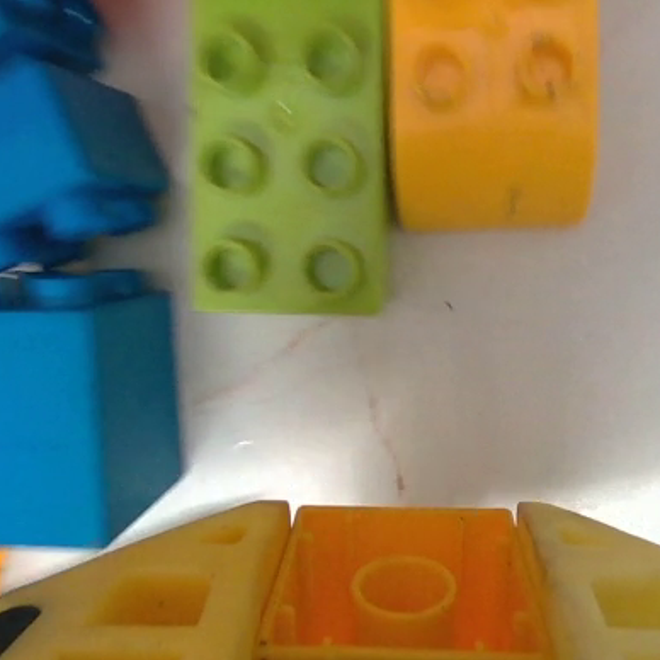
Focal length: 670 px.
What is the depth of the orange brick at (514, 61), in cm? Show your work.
Real size ~ 3.2 cm
Opposite edges: (392, 61), (597, 61)
Apparent size = 597 - 392 = 205 px
Depth = focal length * real size / apparent size = 670 * 3.2 / 205 = 10.5 cm
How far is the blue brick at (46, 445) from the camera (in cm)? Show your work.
Real size ~ 3.8 cm
Opposite edges: (37, 309), (54, 546)
Apparent size = sqrt((54 - 37)**2 + (546 - 309)**2) = 238 px
Depth = focal length * real size / apparent size = 670 * 3.8 / 238 = 10.7 cm
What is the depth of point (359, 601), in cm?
8.0
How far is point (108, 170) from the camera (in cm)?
10.5
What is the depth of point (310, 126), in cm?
10.6
